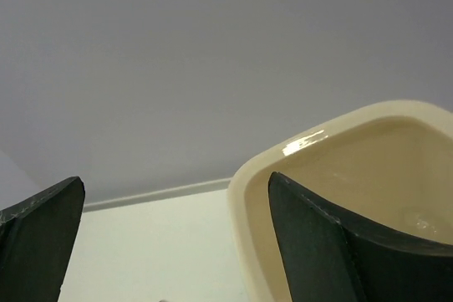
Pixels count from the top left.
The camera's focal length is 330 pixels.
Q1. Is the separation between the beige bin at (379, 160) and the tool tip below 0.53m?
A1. yes

